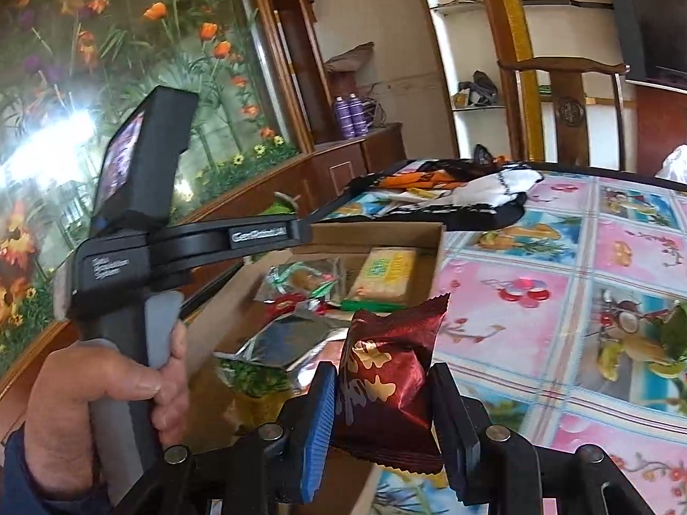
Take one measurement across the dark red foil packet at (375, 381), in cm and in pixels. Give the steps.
True span ≈ 3.1 cm
Edge pixels: (338, 380), (426, 383)
Span in the image = √((426 - 338)² + (383 - 380)²) = 88 px
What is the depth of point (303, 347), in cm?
19.9
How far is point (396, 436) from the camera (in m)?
0.102
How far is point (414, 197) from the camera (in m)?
0.503
